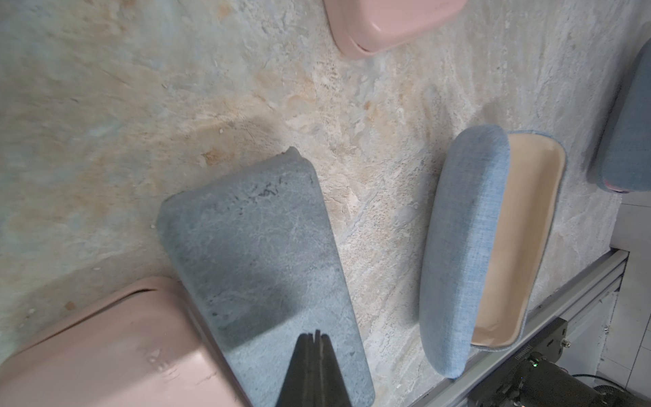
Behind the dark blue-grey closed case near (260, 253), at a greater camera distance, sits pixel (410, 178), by 72 millimeters.
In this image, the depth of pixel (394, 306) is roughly 184 millimeters.
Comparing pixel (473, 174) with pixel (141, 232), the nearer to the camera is pixel (141, 232).
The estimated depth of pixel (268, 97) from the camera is 112 millimeters.
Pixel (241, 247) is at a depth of 87 millimeters.
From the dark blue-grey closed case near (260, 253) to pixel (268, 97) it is 70 millimeters.
